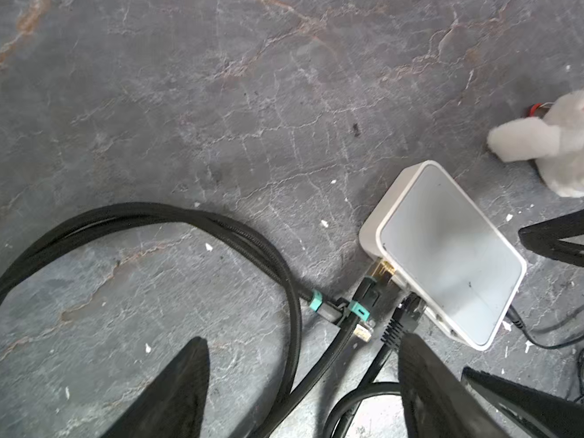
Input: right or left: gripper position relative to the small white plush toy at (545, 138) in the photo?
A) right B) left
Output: B
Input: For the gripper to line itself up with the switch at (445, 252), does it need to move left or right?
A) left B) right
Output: B
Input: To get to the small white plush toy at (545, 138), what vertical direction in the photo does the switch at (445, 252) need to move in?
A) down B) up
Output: B
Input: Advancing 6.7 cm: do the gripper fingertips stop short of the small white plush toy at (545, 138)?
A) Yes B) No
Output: A
